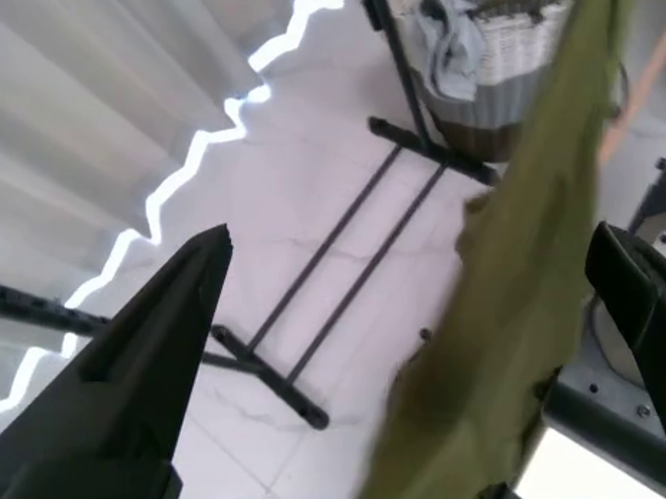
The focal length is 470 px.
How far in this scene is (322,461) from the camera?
1033mm

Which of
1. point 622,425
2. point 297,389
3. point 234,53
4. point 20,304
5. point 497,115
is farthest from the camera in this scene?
point 234,53

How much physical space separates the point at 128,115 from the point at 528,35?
1028 mm

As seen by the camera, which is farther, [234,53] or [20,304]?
[234,53]

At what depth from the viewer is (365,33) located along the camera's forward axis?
4.845 ft

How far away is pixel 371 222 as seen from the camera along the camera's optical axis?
3.989ft

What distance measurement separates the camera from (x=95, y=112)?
4.031 feet

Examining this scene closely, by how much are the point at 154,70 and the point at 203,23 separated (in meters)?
0.19

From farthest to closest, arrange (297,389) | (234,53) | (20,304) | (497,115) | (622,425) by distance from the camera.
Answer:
(234,53) → (297,389) → (497,115) → (20,304) → (622,425)

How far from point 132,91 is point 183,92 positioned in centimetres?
13.2

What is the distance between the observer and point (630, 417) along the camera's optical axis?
29.3 centimetres

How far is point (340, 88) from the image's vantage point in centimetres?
142.6

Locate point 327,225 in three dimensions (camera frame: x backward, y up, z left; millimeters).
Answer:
(-1260, 64, 8)

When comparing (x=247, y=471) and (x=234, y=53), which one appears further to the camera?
(x=234, y=53)

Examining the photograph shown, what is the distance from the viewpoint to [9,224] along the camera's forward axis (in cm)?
120.1

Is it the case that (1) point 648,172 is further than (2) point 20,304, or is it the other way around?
(1) point 648,172

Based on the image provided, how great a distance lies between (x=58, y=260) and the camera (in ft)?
4.39

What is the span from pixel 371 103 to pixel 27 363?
124.8 centimetres

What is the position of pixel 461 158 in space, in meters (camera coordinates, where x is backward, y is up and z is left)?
(-1.162, 0.233, -0.332)

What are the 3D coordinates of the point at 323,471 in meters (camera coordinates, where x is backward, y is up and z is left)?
(-1.023, -0.491, 0.017)

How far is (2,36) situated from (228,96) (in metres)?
0.60

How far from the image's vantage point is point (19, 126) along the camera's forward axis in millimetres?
1121

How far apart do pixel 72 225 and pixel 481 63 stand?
1140 millimetres
